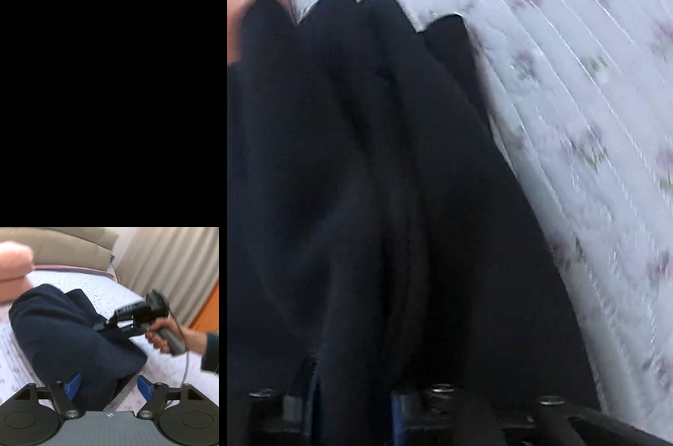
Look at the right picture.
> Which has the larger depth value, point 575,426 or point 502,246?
point 502,246
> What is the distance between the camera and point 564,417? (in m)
0.083 meters
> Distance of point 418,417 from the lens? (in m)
0.088 meters
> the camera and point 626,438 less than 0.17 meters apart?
yes
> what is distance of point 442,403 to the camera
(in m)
0.092 meters
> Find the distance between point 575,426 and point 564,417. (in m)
0.003 meters
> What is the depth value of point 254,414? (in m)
0.079 meters
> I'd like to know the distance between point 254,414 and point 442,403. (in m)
0.036 meters
